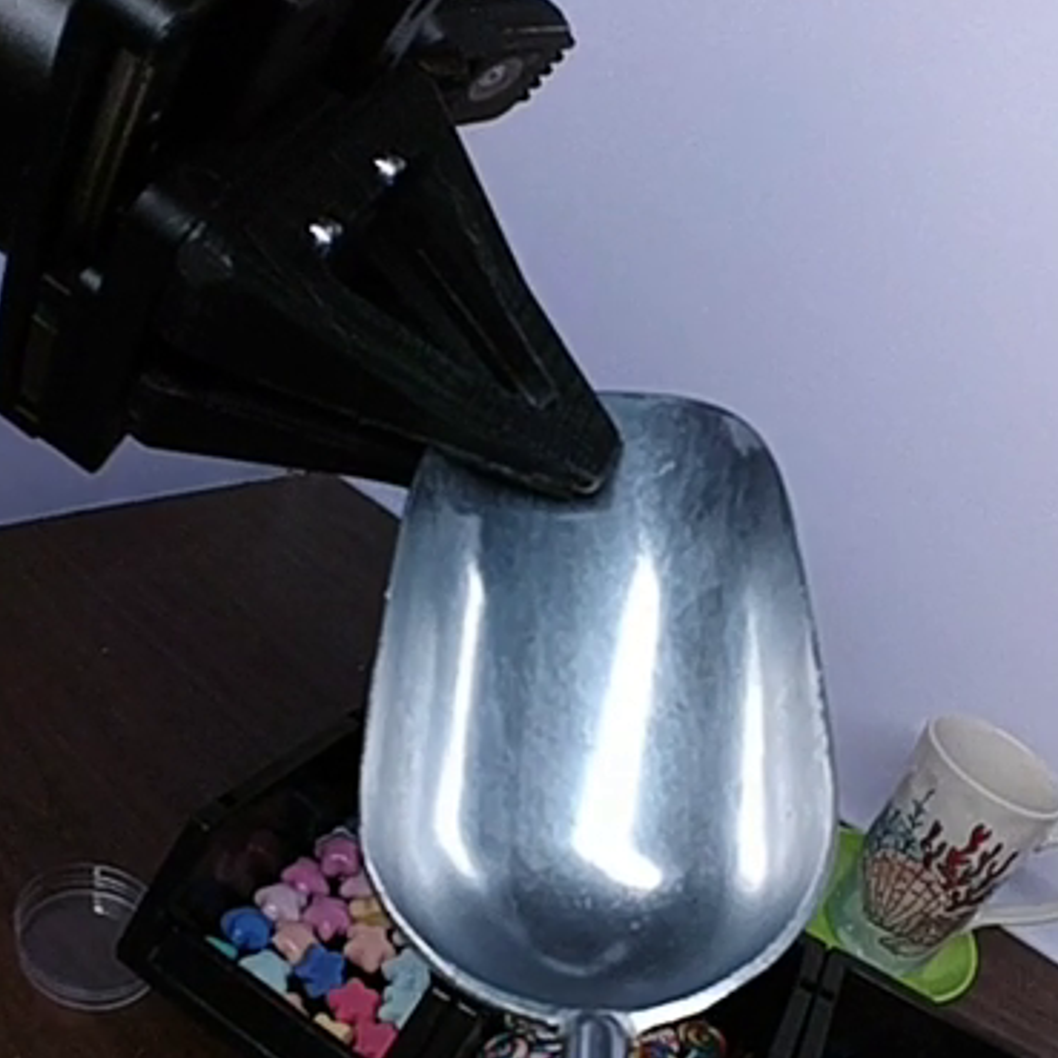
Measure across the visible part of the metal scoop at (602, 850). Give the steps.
Real span ~ 6.0 cm
Opposite edges: (365, 850), (830, 850)
Span in pixels = 830 - 365 = 465 px
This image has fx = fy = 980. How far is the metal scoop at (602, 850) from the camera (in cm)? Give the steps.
Distance = focal length * real span / span in pixels = 980 * 6.0 / 465 = 12.6 cm
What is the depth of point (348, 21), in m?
0.125
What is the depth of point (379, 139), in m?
0.142
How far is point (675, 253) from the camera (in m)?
0.673
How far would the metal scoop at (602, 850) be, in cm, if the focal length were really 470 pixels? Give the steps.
Distance = focal length * real span / span in pixels = 470 * 6.0 / 465 = 6.1 cm
